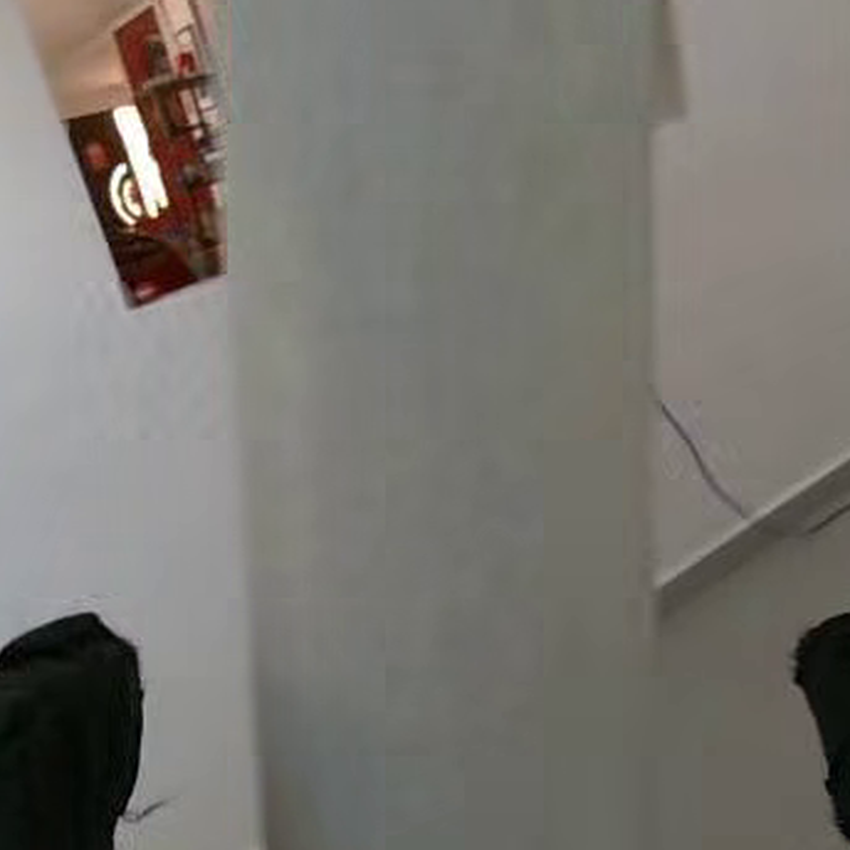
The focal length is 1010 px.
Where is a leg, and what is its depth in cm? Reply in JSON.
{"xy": [448, 584], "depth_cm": 8.1}
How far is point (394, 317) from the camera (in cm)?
7.9
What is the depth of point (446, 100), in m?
0.076
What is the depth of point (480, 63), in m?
0.076
